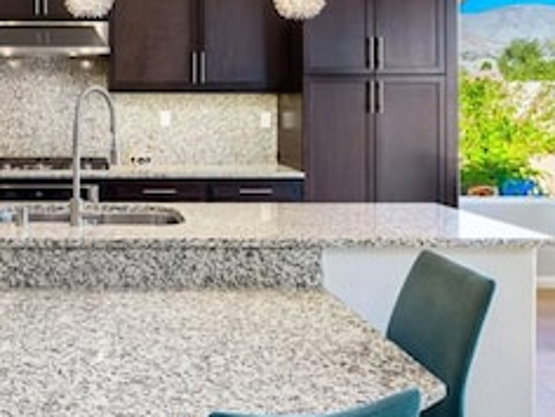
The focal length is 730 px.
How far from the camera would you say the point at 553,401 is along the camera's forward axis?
3.72 m

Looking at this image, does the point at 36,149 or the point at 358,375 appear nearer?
the point at 358,375

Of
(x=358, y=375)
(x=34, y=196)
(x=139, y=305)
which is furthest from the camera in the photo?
(x=34, y=196)

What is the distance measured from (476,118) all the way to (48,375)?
15.5 feet

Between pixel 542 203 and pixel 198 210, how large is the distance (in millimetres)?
3555

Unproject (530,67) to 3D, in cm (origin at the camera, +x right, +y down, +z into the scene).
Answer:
(172, -103, 569)

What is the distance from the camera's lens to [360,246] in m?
2.42

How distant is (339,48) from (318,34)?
149 millimetres

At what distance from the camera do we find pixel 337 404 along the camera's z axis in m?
1.42

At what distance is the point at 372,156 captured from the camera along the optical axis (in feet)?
14.9

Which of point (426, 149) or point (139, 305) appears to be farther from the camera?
point (426, 149)

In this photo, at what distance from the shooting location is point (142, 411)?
4.26ft

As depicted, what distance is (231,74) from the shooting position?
4596mm

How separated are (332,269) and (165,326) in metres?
0.83

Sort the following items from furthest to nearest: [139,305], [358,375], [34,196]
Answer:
[34,196], [139,305], [358,375]

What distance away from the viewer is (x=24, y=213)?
2.43m

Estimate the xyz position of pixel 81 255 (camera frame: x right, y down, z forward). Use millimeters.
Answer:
(-583, 144, 2141)

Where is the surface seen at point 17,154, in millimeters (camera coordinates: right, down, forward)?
(-1697, -339, 4572)

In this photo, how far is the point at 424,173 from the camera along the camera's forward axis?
462 centimetres

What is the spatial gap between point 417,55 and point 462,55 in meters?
1.13

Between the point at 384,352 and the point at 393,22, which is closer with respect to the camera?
the point at 384,352

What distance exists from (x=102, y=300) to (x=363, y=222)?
0.99m

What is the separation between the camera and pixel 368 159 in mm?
4540
